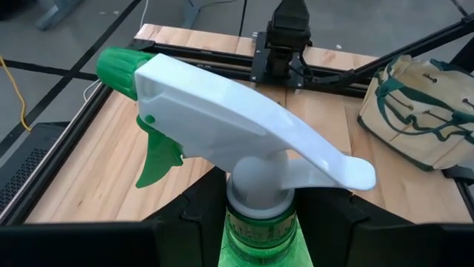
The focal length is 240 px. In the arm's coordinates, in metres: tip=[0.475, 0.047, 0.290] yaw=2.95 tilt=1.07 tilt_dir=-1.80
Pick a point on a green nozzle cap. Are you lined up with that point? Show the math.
Green nozzle cap: at (121, 61)
Going straight down, the gripper lands at: (261, 177)
Gap right in the picture ≈ -0.049 m
Gap up in the picture ≈ 0.008 m
Picture right, in the arm's axes = (cos(yaw), sin(yaw)) = (cos(2.95), sin(2.95)) = (-0.982, 0.190)
Picture up, in the arm's axes = (-sin(yaw), cos(yaw)) = (-0.190, -0.982)
Move = gap right × picture right + gap up × picture up = -0.049 × (-0.982, 0.190) + 0.008 × (-0.190, -0.982) = (0.047, -0.017) m
New position = tip + move = (0.475, 0.047) + (0.047, -0.017) = (0.522, 0.030) m
Distance to move = √(0.047² + (-0.017)²) = 0.050 m
Lined up (within 0.02 m)? 0.050 ≥ 0.02, so no
